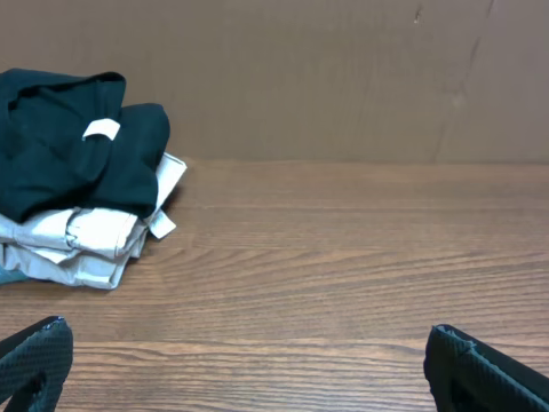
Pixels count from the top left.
**Distance of the point at [87, 366] from camera < 4 inches? Return a boolean.**
False

**Is the point at [329, 245] farther from the camera than the point at [45, 354]? Return a boolean.**
True

**Of the point at [111, 135] and the point at [408, 366], is the latter farther from the camera? Return a boolean.**
False

**Checking: how far is the point at [166, 155] from my camera right now (inches)?**
18.8 inches

